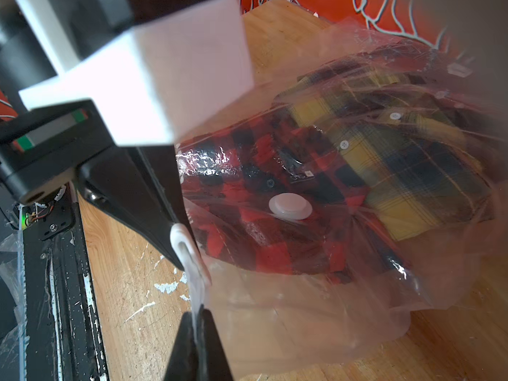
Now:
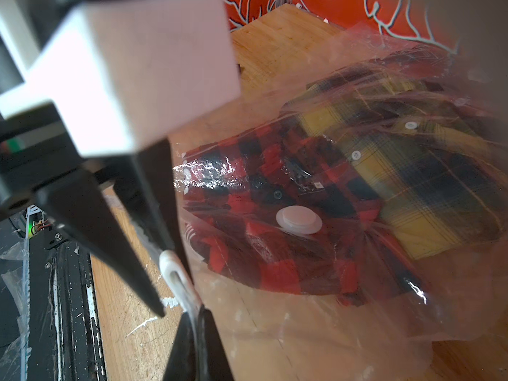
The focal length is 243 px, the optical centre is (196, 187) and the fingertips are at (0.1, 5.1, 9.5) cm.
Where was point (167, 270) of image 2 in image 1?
[176, 240]
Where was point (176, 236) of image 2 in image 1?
[183, 215]
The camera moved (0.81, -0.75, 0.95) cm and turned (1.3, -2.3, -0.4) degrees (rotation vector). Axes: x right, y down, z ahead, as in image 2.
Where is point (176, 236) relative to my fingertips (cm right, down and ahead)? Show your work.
Same point in image 1: (183, 215)
Lens distortion: small, but non-square pixels can throw off triangulation
Depth by eye ≈ 12.8 cm
Right of the camera ≈ -1.1 cm
Down from the camera ≈ 2.4 cm
Offset = (right, down, depth) - fingertips = (-1.1, 2.4, 12.8) - (0.1, 5.1, 9.5) = (-1.2, -2.7, 3.3) cm
Between the fingers? no
